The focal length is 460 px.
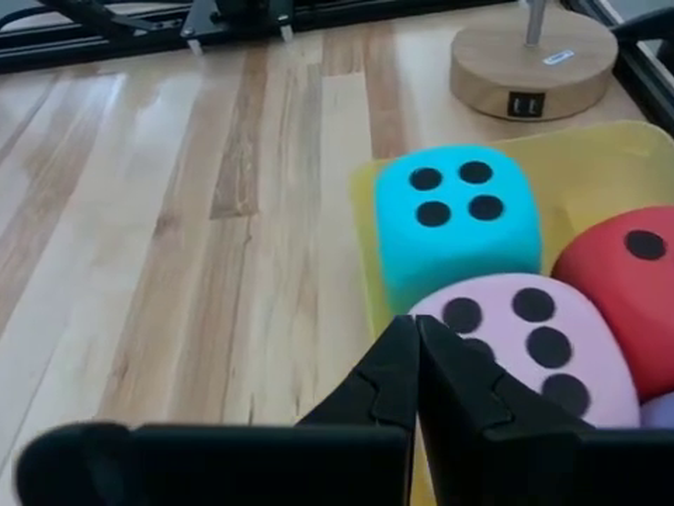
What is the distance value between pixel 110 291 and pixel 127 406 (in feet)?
0.304

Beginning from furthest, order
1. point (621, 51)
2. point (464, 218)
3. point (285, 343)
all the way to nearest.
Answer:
point (621, 51) → point (285, 343) → point (464, 218)

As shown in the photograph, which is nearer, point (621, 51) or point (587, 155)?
point (587, 155)

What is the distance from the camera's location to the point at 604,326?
17.2cm

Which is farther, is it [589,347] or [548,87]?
[548,87]

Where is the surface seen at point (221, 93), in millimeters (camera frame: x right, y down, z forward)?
(-117, -163, 478)

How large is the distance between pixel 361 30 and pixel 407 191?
1.191 ft

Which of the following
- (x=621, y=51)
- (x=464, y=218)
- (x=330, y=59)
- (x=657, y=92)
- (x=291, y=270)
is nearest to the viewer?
(x=464, y=218)

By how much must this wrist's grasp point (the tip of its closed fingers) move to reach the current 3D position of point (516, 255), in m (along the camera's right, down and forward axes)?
(0.063, -0.018, 0.096)

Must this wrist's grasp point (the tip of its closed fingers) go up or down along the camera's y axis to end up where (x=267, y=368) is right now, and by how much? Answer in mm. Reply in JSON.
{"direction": "down", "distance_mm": 50}

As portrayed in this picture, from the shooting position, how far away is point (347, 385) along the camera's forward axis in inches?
2.74

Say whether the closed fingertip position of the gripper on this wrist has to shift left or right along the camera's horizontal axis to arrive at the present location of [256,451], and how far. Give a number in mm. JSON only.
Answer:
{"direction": "left", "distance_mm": 25}

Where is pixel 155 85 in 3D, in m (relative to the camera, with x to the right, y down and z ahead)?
(-0.195, -0.181, 0.508)

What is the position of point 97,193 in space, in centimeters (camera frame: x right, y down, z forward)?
(-20.3, -5.1, 40.6)

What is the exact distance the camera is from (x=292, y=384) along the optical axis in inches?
10.47

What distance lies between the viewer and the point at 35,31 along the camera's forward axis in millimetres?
592

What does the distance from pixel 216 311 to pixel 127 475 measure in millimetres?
278

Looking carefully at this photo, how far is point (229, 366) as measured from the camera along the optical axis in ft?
0.920

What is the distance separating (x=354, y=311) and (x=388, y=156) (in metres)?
0.148

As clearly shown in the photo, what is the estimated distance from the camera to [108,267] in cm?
34.9

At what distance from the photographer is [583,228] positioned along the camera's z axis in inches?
11.65

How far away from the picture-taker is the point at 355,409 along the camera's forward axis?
0.062 m

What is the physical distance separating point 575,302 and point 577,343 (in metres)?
0.019

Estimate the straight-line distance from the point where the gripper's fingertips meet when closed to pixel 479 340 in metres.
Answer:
0.078

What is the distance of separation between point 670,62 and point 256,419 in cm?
47.0

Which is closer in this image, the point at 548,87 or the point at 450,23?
the point at 548,87

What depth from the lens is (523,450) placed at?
0.045 meters
